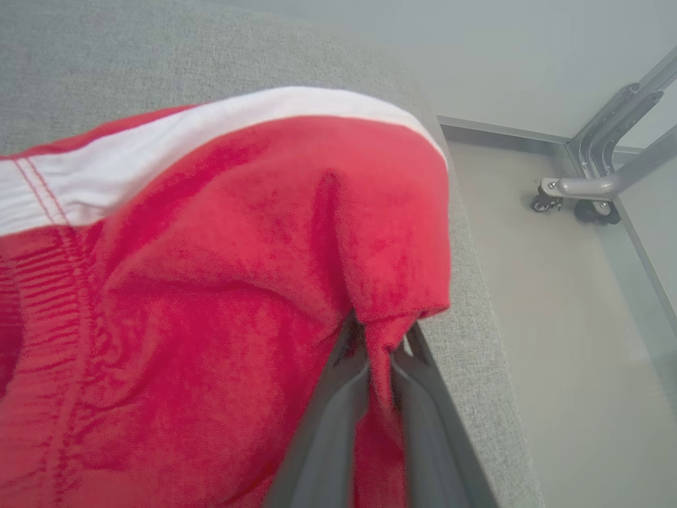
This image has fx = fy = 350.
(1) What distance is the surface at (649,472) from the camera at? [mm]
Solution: 487 millimeters.
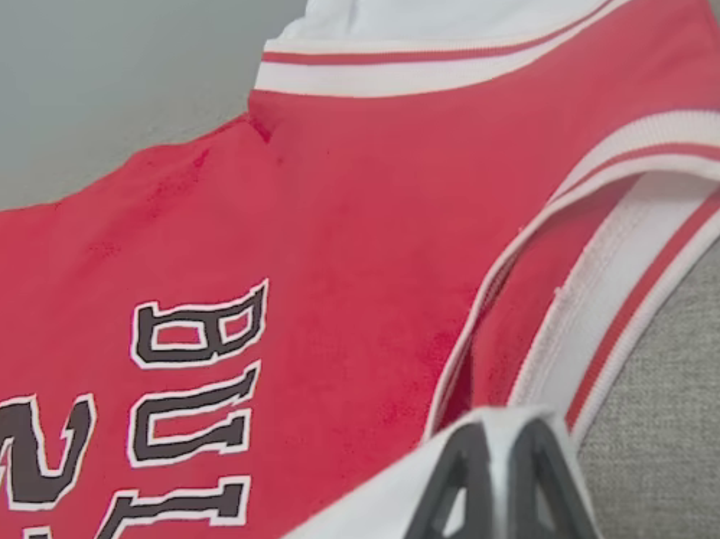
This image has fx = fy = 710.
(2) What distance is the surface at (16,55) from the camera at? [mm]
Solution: 836 millimeters.
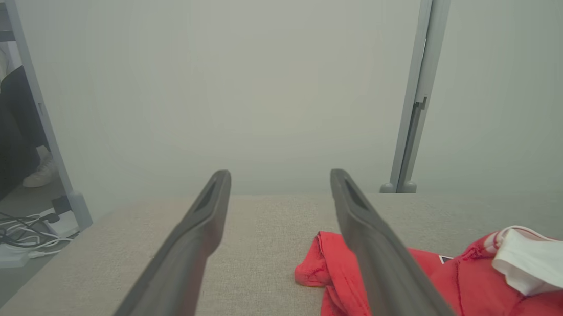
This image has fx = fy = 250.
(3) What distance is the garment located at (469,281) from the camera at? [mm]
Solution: 222 millimeters.
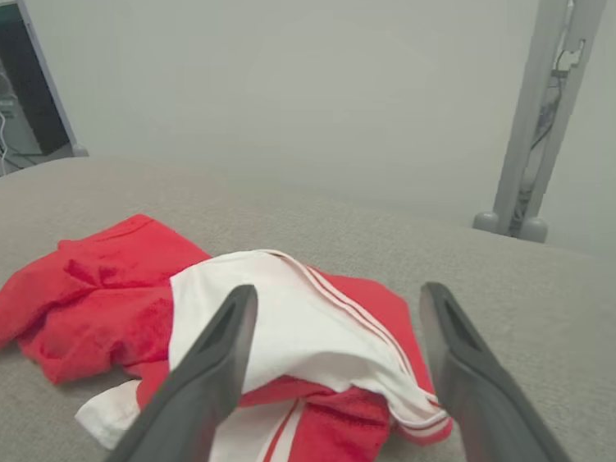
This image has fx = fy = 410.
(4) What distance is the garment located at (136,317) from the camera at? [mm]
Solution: 233 millimeters.
